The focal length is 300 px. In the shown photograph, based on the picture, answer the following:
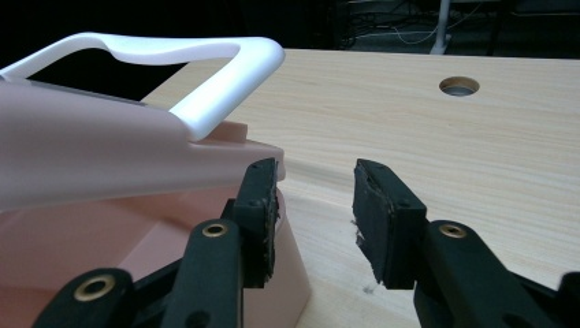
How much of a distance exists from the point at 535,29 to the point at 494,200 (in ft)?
5.973

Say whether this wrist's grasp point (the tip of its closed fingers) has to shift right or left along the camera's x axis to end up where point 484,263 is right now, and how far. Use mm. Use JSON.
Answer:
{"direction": "right", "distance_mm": 30}

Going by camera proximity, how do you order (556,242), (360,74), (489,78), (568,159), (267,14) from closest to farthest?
(556,242) < (568,159) < (489,78) < (360,74) < (267,14)

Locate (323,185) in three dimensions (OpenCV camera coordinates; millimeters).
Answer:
(39, 25, 342)

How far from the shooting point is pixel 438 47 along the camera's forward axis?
1560mm

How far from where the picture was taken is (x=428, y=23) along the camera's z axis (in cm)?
180.6

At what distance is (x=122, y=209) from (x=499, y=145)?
1.349ft

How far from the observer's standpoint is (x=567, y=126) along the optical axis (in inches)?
12.78

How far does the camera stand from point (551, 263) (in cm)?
23.6

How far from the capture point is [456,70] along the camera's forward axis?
1.442 ft

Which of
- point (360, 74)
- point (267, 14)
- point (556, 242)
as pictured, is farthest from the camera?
point (267, 14)

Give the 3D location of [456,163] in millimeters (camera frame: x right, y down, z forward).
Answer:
(182, 0, 324)

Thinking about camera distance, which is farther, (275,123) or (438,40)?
(438,40)

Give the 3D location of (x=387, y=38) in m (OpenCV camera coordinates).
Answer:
(0.603, -0.765, 1.816)

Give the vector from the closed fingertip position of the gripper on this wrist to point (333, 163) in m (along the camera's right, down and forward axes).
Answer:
(0.044, -0.007, 0.250)

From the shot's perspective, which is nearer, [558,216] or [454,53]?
[558,216]

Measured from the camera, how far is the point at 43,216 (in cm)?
24.9

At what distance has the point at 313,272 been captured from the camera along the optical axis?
272 mm

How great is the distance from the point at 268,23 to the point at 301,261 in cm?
155.2

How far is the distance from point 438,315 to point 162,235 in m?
0.316

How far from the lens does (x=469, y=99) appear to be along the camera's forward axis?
0.389 m

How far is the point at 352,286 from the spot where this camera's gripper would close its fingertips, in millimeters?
182

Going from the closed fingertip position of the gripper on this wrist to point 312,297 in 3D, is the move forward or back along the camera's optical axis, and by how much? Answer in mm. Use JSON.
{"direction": "forward", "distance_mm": 145}

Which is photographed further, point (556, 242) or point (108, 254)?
point (108, 254)

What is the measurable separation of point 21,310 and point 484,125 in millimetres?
484

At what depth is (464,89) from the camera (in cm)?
42.3

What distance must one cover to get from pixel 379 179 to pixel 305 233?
0.739ft
